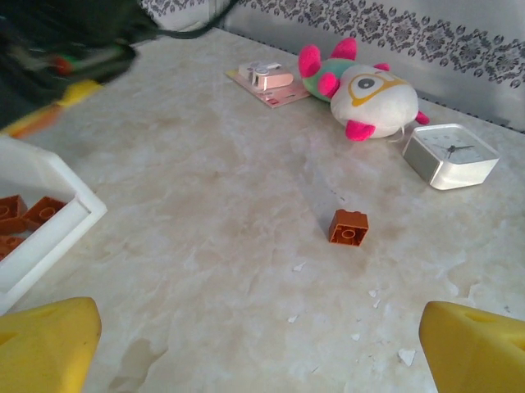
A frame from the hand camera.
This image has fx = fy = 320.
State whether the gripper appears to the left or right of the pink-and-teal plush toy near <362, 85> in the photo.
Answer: left
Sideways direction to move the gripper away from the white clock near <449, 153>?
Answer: left
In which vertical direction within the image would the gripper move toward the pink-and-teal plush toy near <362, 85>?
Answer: up
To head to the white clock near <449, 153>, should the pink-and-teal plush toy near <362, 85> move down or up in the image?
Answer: down
